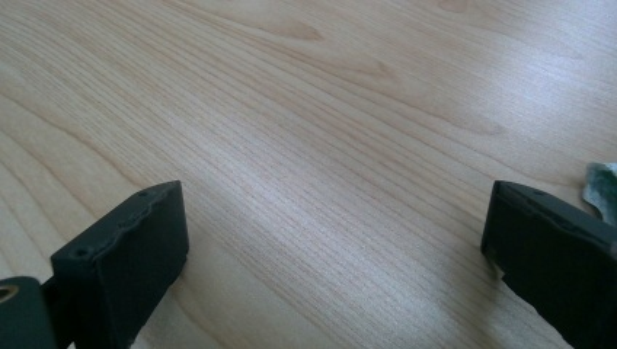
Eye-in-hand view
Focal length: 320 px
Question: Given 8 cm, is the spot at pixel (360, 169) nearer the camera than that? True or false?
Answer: False.

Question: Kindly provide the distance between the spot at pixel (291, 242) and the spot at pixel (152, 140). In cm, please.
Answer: roughly 6.3 cm

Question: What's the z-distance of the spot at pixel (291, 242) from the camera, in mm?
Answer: Approximately 97 mm.

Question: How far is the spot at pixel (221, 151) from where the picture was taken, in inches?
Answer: Maybe 4.4 in.

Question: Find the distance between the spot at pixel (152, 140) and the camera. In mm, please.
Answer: Close to 114 mm.

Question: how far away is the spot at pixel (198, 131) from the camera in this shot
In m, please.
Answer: I'd say 0.115 m.

